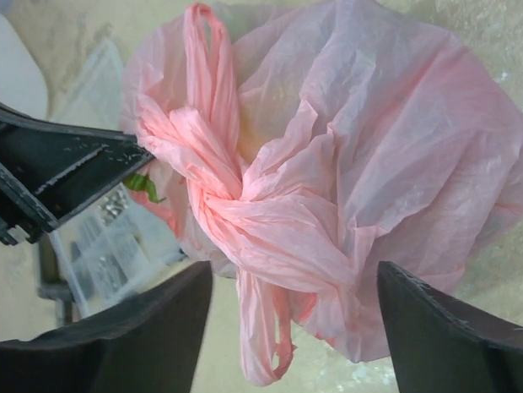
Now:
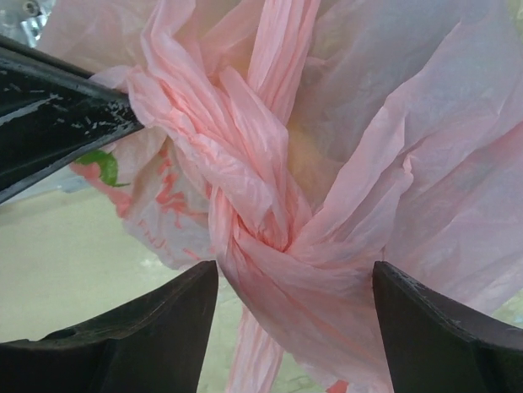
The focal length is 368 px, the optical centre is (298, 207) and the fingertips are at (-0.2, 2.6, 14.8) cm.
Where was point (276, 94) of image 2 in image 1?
[211, 107]
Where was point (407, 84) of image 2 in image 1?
[308, 77]
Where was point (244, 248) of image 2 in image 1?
[209, 206]
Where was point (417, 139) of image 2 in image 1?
[325, 109]
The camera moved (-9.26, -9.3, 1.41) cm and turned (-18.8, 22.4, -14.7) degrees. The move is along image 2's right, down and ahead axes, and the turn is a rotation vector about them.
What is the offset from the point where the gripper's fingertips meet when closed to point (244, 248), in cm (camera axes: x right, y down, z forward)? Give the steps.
Match in image 1: (209, 206)
Lens distortion: small
Without the rotation = (209, 206) rotated by (18.8, -22.4, 14.7) degrees = (39, 14)
Parallax in y = 14 - 248 = -234 px
Pixels from centre = 14 - 207 = -193 px
Depth = (focal length * move down - pixels from centre * move ahead) / parallax = (368 * (-9.3) - (-193) * 1.41) / (-234) = (-3422.4 - (-272.13)) / (-234) = -3150.27 / (-234) = 13.5 cm
Right of the camera = (x - centre x) * depth / focal length = (244 - 298) * 13.5 / 368 = -2.0 cm
Down from the camera = (y - centre y) * depth / focal length = (248 - 207) * 13.5 / 368 = 1.5 cm
Offset = (right, down, depth) - fingertips = (-2.0, 1.5, 13.5) - (-0.2, 2.6, 14.8) = (-1.8, -1.1, -1.3) cm
If I closed now, would that point be between the fingertips? maybe
